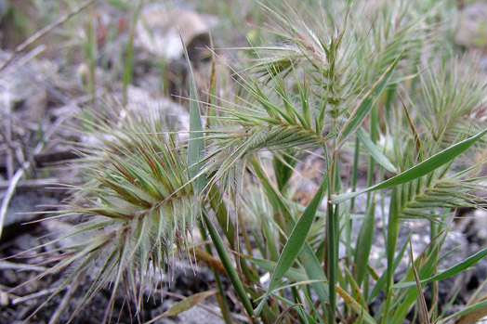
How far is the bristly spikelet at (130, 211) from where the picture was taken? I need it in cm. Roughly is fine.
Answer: 22 cm
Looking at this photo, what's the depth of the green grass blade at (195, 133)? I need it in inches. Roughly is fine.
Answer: 9 in
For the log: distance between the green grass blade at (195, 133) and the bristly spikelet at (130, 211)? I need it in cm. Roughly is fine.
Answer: 3 cm
